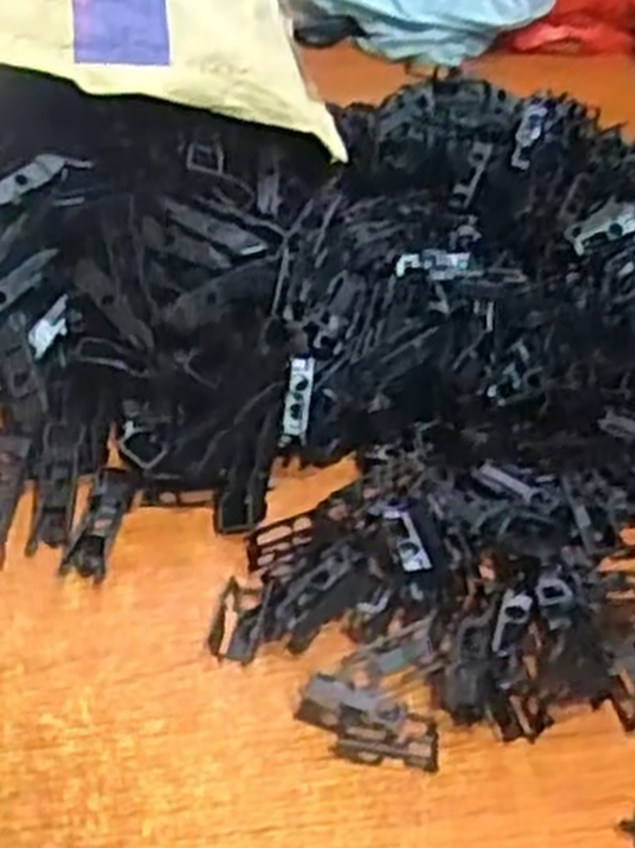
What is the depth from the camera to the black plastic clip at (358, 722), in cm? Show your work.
Edge pixels: (297, 702), (439, 751)
True span across the line of sight ≈ 5.7 cm
Apparent span = √((439 - 297)² + (751 - 702)²) = 150 px
Focal length ≈ 1080 px
Distance = focal length × true span / apparent span = 1080 × 5.7 / 150 = 41.0 cm
